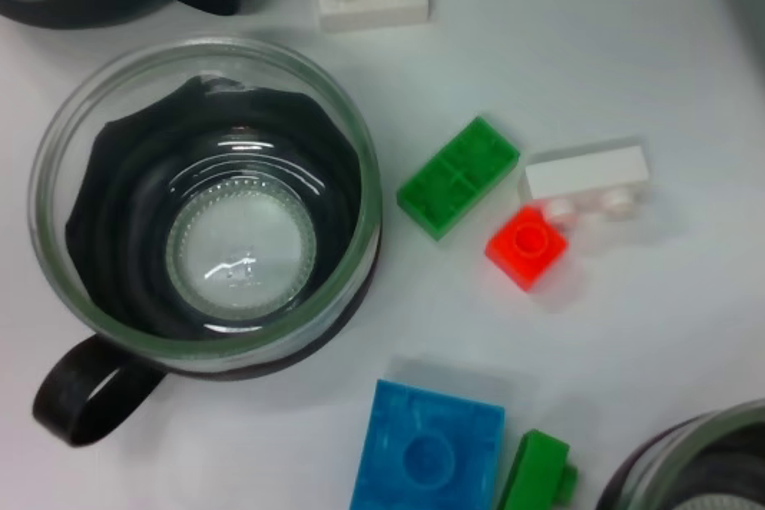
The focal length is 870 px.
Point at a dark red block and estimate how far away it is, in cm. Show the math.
Location: (527, 245)
Edge pixels: (504, 270), (549, 224)
Apparent size = √((549 − 504)² + (270 − 224)²) = 64 px
True size ≈ 1.7 cm
Distance from the camera = focal length × true size ÷ apparent size = 870 × 1.7 ÷ 64 = 23.1 cm
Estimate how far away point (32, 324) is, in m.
0.229
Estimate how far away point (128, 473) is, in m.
0.217
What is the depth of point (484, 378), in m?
0.224
